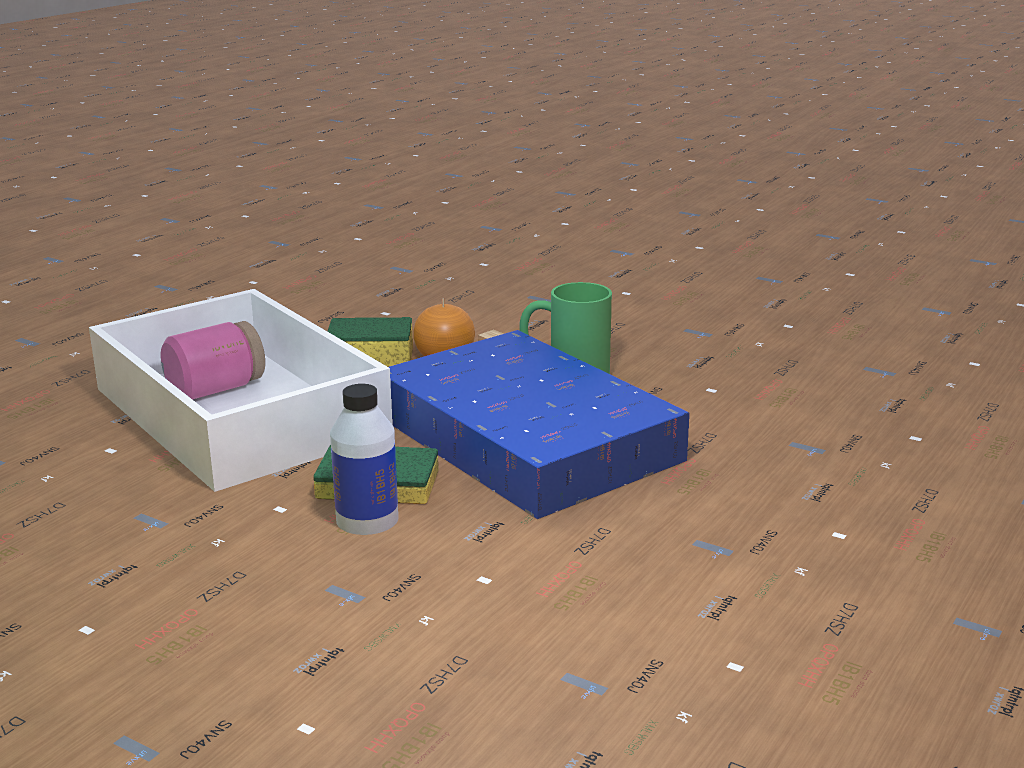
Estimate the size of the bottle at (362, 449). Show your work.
True span ≈ 13.7 cm
Endpoints: (359, 384), (367, 534)
Apparent span = √((367 - 359)² + (534 - 384)²) = 150 px
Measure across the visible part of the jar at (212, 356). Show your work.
True span ≈ 7.1 cm
Endpoints: (205, 327), (221, 391)
Apparent span = √((221 - 205)² + (391 - 327)²) = 66 px
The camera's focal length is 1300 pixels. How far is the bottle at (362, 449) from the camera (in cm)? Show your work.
Depth = focal length · true span / apparent span = 1300 · 13.7 / 150 = 118.7 cm
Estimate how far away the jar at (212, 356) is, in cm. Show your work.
Depth = focal length · true span / apparent span = 1300 · 7.1 / 66 = 139.8 cm
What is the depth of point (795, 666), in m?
0.984
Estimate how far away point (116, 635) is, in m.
1.027
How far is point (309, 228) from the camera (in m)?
2.008
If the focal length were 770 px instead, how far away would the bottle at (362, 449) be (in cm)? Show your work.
Depth = focal length · true span / apparent span = 770 · 13.7 / 150 = 70.3 cm
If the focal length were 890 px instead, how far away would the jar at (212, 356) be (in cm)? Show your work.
Depth = focal length · true span / apparent span = 890 · 7.1 / 66 = 95.7 cm
